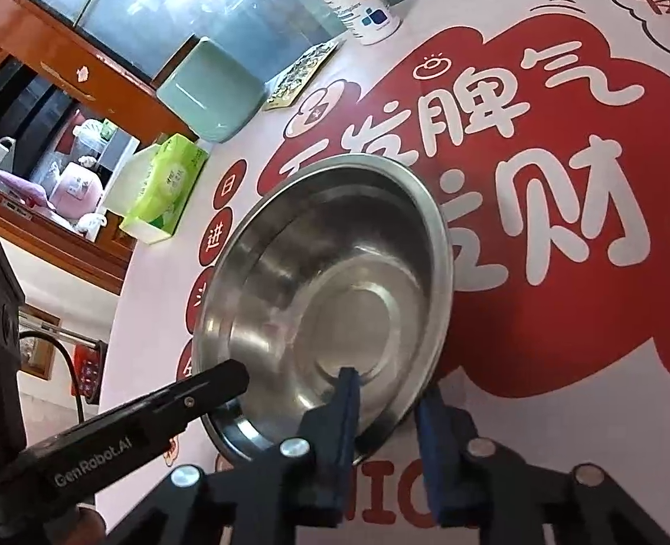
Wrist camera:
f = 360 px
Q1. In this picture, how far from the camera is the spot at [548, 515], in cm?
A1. 5.8 centimetres.

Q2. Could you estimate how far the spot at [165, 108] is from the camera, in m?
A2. 0.525 metres.

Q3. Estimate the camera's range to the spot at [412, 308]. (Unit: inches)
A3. 6.6 inches.

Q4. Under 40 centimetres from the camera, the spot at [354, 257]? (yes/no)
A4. Yes.

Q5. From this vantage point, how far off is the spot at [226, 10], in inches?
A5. 15.4 inches.

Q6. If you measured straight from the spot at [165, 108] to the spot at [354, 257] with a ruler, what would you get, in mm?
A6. 524 millimetres.

